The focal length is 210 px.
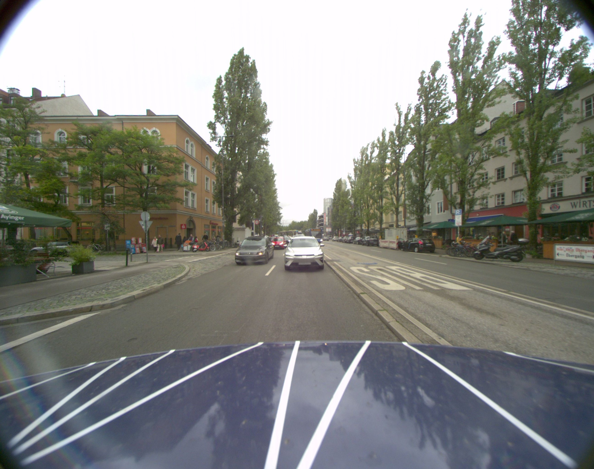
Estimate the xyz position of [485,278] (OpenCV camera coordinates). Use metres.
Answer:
(7.17, 1.61, 7.98)

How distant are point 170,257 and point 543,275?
875 inches

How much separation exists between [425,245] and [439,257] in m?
3.27

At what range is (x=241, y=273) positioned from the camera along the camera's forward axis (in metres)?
9.73

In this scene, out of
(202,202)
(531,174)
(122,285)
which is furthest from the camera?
(202,202)

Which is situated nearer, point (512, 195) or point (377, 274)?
point (377, 274)

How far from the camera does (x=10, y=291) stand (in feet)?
20.3

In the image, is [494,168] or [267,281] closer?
[267,281]

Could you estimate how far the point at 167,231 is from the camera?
87.8ft

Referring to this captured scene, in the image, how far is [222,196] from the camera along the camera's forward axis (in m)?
27.6

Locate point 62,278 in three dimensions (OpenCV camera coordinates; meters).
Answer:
(-9.67, 1.72, 8.55)

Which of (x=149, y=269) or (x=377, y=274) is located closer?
(x=377, y=274)

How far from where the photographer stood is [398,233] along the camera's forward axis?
2470 cm

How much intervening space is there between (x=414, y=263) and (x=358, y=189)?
4079 centimetres

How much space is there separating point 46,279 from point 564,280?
19.9m

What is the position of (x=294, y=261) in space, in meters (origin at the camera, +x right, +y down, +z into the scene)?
(-0.15, 1.02, 8.63)

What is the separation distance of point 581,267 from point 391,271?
1033 cm

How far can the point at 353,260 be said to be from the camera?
12596 mm

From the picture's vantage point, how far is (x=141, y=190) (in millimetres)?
21562

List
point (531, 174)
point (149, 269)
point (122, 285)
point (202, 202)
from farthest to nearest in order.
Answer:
point (202, 202), point (531, 174), point (149, 269), point (122, 285)

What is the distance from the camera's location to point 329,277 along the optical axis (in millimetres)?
8217

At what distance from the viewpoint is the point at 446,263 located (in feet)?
42.0

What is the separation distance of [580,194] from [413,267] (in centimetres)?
1845
